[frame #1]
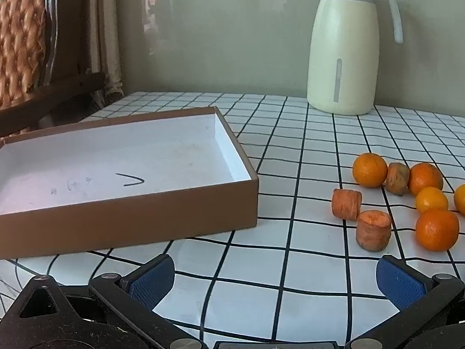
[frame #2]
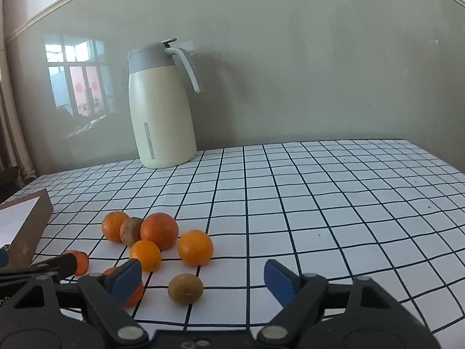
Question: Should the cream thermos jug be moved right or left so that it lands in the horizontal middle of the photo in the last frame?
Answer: right

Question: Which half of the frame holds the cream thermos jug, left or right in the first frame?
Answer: right

